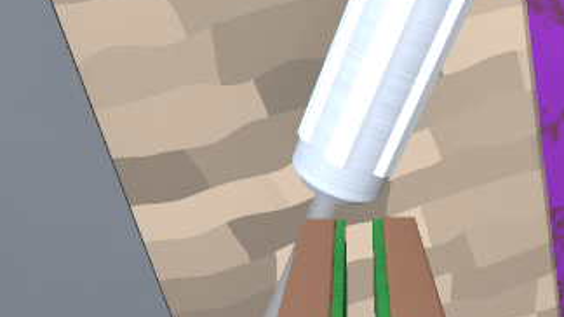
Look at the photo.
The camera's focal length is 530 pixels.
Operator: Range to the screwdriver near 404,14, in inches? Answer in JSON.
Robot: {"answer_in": 3.6}
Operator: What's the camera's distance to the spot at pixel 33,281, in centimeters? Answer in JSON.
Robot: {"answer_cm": 14.5}
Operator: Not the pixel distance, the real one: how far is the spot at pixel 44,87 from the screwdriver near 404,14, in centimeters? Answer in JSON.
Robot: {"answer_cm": 7.9}
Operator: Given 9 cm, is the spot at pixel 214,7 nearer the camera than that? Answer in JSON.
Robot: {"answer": false}
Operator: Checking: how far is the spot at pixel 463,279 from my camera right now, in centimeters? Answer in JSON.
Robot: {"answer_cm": 15.0}
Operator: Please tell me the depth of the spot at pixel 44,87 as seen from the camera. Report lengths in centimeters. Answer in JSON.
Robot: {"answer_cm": 12.1}
